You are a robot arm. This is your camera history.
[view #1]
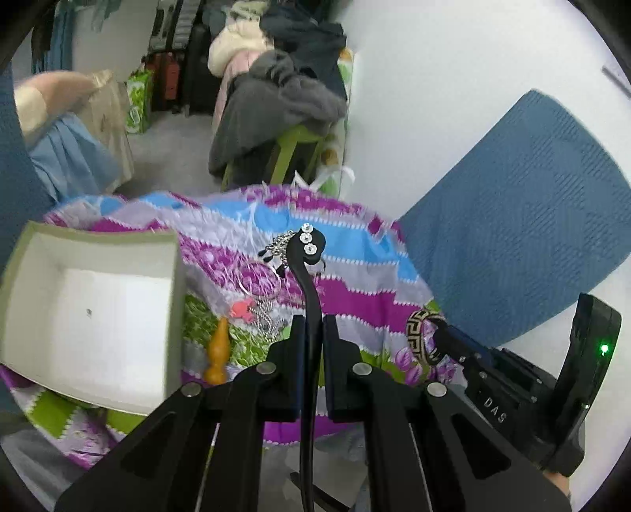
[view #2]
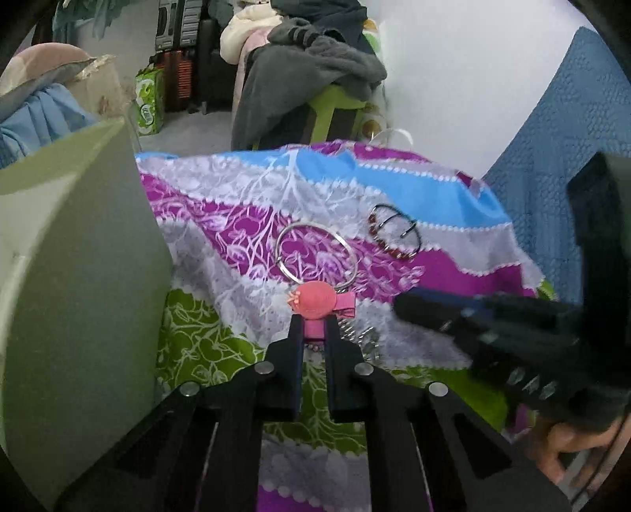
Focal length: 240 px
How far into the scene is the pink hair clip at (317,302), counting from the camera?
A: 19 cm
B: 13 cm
B

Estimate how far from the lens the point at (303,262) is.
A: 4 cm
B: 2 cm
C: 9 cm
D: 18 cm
D

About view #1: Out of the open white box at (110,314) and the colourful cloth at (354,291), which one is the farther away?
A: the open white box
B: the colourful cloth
B

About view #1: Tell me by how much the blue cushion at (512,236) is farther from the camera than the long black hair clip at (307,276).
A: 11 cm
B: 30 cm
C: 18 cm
C

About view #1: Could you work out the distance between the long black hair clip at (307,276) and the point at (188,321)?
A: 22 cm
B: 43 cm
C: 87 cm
A

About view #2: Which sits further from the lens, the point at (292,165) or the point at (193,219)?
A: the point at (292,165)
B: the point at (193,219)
A

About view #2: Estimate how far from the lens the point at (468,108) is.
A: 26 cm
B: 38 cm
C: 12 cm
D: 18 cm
B

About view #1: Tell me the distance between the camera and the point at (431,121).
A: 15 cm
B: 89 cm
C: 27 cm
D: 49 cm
D

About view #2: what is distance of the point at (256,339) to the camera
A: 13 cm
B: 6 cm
A

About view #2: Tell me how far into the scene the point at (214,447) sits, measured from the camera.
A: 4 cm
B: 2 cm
A

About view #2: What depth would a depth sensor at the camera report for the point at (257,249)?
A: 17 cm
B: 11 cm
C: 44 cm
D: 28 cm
A

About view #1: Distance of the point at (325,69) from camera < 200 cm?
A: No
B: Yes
B

